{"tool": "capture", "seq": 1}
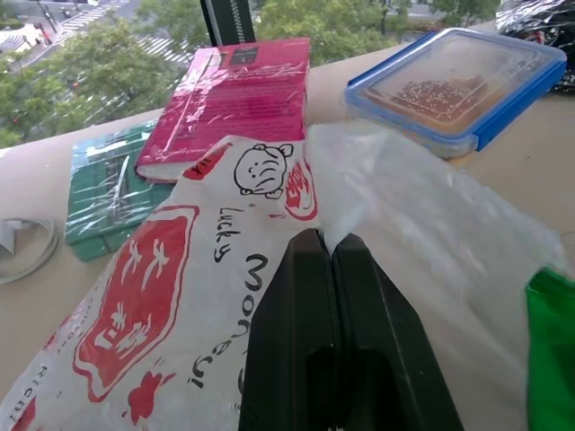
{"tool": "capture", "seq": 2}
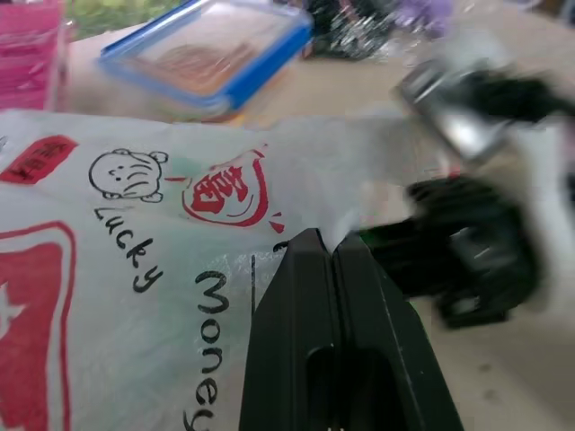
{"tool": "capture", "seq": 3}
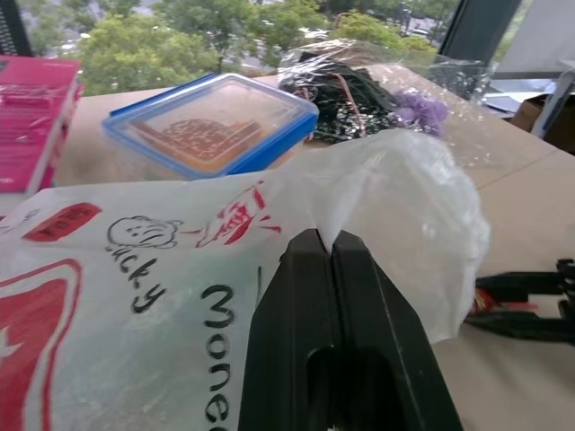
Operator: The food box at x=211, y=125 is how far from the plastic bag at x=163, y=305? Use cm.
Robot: 25.1 centimeters
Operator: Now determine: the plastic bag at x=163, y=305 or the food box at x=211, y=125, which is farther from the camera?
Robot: The food box
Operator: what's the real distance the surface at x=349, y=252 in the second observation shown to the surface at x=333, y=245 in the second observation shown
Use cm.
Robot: 1.0 centimeters
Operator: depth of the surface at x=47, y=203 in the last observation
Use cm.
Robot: 16.5 centimeters
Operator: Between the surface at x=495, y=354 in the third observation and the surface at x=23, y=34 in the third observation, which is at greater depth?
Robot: The surface at x=23, y=34 in the third observation
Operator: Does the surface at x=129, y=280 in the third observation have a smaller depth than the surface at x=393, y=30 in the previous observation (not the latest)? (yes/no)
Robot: Yes
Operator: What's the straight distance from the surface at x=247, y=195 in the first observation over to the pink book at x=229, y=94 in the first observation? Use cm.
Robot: 23.2 centimeters
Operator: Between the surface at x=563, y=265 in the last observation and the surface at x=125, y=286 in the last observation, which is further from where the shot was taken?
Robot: The surface at x=563, y=265 in the last observation
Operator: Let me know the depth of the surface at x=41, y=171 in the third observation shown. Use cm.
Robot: 23.8 centimeters
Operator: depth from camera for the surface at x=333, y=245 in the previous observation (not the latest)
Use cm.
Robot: 8.7 centimeters
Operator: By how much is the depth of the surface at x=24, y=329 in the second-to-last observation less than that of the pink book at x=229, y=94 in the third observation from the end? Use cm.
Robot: 24.0 centimeters
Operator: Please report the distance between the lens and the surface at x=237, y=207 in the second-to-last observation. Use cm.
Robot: 12.9 centimeters
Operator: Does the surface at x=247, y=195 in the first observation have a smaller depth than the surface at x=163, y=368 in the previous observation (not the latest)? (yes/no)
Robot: No
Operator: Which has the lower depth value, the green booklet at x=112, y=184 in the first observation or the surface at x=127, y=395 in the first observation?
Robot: The surface at x=127, y=395 in the first observation
